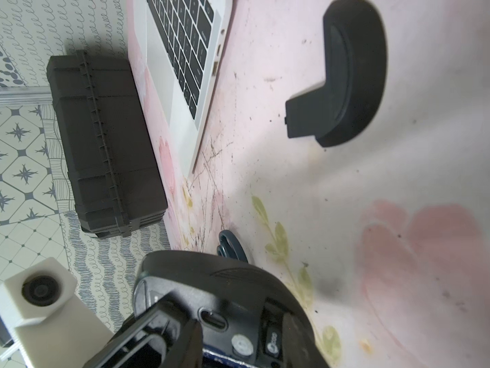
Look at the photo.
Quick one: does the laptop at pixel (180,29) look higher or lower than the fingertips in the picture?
The laptop at pixel (180,29) is higher in the picture.

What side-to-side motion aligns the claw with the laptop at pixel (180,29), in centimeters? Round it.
6 centimeters left, more or less.

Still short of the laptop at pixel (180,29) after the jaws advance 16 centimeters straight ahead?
yes

